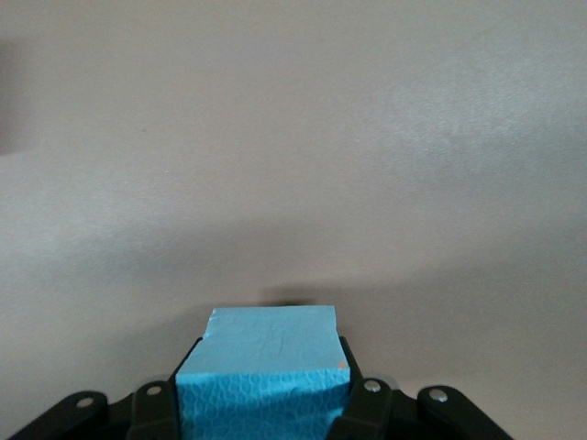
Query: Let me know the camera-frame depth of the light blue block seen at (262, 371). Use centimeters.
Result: 11.2cm
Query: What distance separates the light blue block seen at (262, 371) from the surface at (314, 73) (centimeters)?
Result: 15.3cm
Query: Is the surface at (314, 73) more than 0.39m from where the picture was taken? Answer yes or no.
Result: No
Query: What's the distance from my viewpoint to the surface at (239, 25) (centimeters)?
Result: 19.3cm
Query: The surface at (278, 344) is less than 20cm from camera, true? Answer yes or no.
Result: Yes
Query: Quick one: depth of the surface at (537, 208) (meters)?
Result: 0.192m
